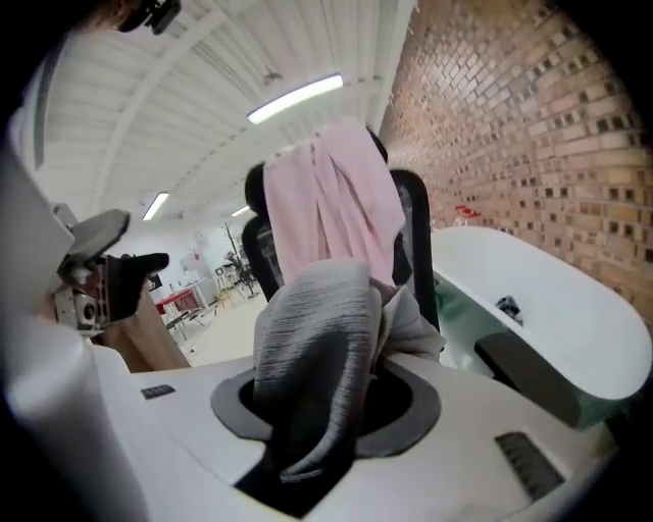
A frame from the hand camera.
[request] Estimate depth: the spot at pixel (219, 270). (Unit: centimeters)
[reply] Depth: 295.8 cm.
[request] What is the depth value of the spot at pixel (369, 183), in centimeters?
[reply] Close to 24.5 cm.
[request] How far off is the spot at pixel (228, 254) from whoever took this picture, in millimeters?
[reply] 3997 mm or so.
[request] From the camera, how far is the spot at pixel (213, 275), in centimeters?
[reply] 407.9 cm from the camera.
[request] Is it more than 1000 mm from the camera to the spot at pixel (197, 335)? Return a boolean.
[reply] True
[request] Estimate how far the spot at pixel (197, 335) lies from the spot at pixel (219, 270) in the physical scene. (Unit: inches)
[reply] Around 56.2 in, point to point.
